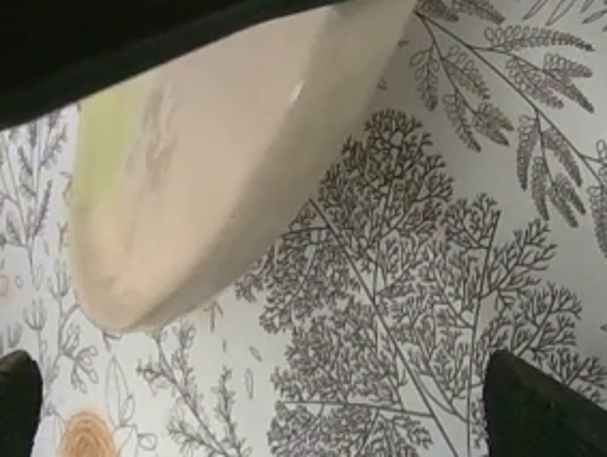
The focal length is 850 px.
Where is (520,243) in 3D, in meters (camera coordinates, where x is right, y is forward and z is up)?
(0.051, 0.203, -0.004)

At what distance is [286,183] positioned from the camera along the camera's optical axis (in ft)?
0.453

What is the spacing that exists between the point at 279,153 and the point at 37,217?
0.806ft

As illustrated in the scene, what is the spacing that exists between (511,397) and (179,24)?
80 mm

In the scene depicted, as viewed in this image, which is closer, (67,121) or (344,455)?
(344,455)

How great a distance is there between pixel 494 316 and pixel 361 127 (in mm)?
66

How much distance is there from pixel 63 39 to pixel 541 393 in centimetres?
8.1

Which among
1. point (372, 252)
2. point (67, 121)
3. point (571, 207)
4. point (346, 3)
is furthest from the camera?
point (67, 121)

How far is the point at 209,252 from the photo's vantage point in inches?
5.76

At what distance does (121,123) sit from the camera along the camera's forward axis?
234mm

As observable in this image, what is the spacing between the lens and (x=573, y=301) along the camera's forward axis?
0.634ft

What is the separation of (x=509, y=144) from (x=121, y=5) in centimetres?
14.0

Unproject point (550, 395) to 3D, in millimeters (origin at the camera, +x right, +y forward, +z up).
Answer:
(35, 119, -24)

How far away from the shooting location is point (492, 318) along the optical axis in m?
0.207

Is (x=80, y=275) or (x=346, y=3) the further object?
(x=80, y=275)

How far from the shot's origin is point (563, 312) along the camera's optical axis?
195mm

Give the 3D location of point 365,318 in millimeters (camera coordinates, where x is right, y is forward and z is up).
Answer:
(17, 233, -25)

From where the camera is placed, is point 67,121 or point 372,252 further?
point 67,121

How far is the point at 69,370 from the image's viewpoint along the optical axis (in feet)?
1.084

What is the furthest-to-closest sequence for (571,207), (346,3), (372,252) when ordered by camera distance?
(372,252) → (571,207) → (346,3)

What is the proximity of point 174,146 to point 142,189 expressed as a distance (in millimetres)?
23

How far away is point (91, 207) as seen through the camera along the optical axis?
0.246 m

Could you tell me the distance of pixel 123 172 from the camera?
0.229 metres
